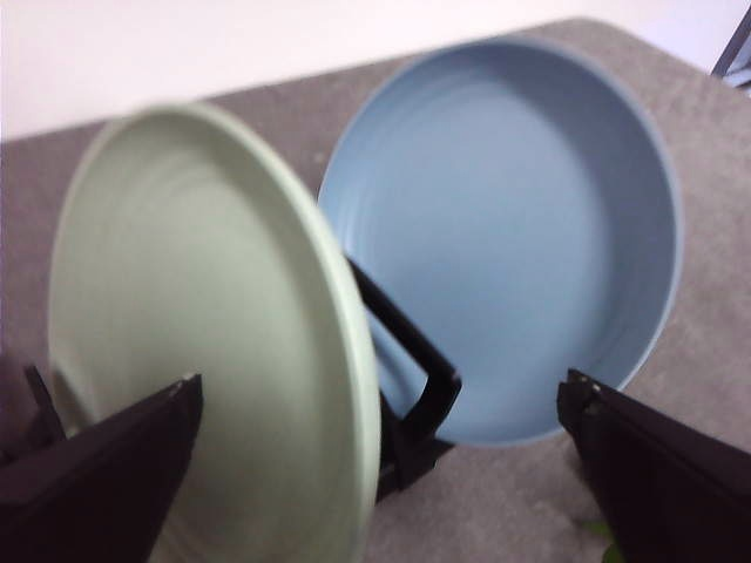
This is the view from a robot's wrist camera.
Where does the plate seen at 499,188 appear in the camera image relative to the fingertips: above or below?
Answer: In the camera image, the plate seen at 499,188 is above the fingertips.
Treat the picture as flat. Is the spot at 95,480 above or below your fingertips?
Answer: The spot at 95,480 appears below the fingertips in the picture.
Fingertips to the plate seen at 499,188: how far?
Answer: 6.8 inches in a straight line.
